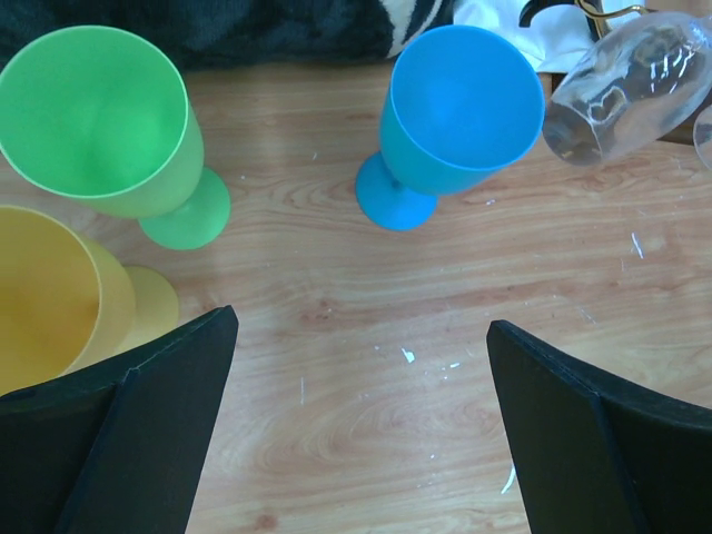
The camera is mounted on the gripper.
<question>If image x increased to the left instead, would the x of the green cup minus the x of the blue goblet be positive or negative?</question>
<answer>Positive.</answer>
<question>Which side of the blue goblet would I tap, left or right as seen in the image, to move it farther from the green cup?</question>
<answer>Left.</answer>
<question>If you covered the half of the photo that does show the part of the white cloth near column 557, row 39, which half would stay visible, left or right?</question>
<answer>Left.</answer>
